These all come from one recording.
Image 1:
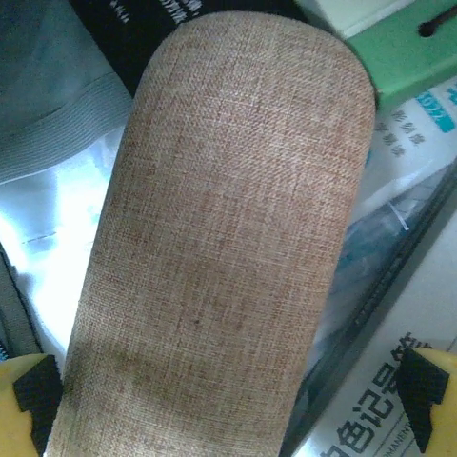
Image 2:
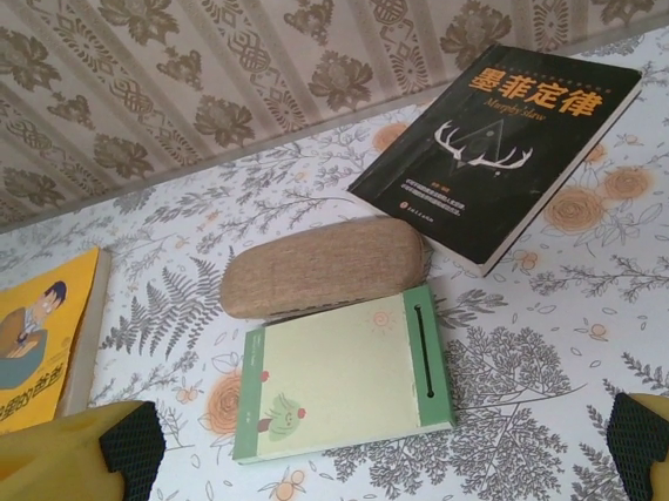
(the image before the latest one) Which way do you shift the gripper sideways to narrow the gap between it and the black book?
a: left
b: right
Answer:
a
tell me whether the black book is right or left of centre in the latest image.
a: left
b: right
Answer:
b
